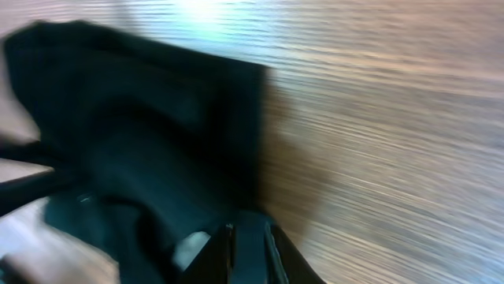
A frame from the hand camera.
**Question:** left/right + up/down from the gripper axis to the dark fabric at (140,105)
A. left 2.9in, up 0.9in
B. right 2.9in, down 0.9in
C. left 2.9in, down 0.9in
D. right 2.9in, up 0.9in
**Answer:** A

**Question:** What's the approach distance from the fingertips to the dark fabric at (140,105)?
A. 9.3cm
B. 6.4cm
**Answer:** A

